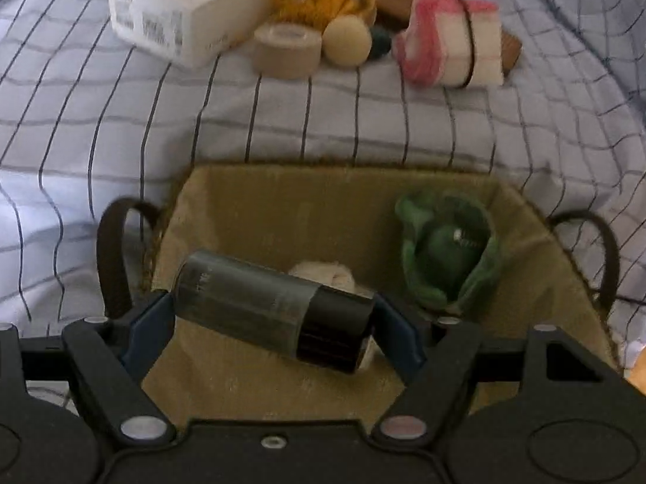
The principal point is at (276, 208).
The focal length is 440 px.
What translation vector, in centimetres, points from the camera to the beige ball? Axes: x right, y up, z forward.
(4.8, 10.8, 29.5)

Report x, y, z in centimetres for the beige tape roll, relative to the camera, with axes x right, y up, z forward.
(0.6, 9.7, 27.7)

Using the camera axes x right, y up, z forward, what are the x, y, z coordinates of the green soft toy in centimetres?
(9.8, -3.2, 24.0)

